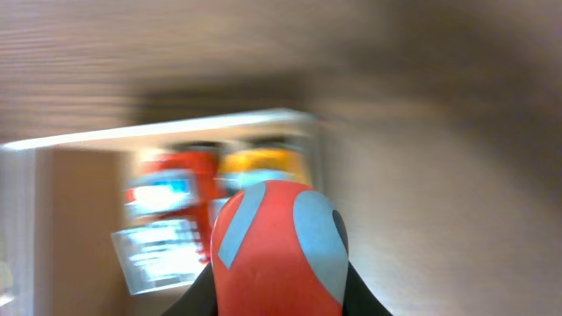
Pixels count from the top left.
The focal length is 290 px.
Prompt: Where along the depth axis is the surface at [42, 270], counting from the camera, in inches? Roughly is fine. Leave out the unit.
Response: 7

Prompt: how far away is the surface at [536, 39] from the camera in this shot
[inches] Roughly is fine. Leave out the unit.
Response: 9

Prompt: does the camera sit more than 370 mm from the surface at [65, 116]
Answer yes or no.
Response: no

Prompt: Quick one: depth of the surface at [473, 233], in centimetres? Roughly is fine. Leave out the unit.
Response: 23

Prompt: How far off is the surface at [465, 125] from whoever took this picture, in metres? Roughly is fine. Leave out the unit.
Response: 0.24

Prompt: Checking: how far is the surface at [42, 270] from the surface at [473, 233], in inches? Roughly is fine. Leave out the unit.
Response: 13

